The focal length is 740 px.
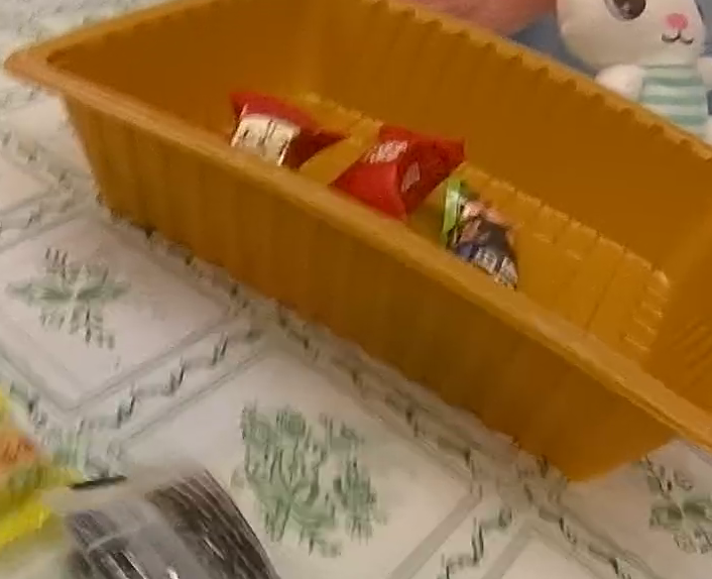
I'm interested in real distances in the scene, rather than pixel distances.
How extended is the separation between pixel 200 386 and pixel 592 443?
0.392ft

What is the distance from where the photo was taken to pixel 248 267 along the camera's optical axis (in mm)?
261

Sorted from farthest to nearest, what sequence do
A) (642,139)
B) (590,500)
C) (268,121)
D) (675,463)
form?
(642,139), (268,121), (675,463), (590,500)

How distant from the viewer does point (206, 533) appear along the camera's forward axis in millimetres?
156

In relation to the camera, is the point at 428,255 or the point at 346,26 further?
the point at 346,26

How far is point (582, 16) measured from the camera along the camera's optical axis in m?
0.439

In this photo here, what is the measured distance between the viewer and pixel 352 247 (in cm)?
21.9

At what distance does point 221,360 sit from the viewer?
0.774 ft

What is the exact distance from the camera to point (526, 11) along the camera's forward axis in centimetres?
49.1

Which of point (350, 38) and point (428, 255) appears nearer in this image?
point (428, 255)

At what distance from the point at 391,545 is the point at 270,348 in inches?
3.17

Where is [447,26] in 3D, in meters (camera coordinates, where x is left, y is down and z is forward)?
(-0.047, -0.136, 0.370)

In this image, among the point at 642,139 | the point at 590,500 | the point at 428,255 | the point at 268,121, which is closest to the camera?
the point at 428,255

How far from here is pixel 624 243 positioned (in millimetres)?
359

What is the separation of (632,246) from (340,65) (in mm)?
177

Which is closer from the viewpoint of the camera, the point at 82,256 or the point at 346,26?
the point at 82,256

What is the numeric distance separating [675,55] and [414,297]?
337 mm

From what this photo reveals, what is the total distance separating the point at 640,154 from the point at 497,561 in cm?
22.6

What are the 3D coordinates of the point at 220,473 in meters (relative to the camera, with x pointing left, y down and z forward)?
(0.037, 0.050, 0.200)

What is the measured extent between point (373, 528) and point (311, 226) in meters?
0.089

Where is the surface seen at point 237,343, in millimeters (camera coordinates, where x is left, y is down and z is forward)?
(39, 17, 245)

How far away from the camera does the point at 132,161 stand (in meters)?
0.256

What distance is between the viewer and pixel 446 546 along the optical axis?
0.656 feet
